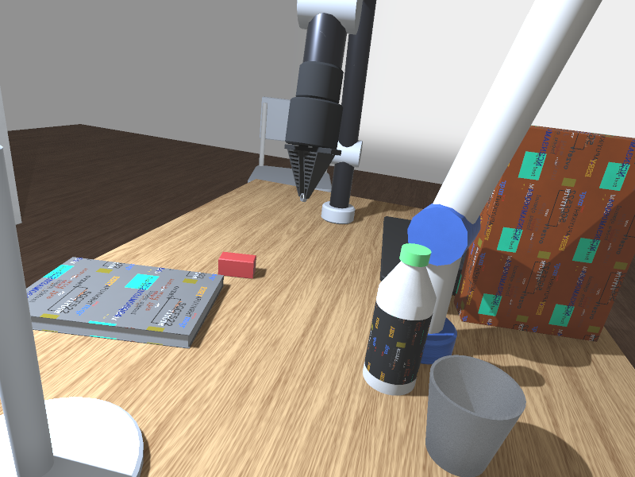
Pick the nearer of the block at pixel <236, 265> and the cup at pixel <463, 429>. The cup
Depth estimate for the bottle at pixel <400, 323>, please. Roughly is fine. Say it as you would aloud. Seventeen inches
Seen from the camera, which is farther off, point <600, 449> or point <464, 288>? Point <464, 288>
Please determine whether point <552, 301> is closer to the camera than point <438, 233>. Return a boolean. False
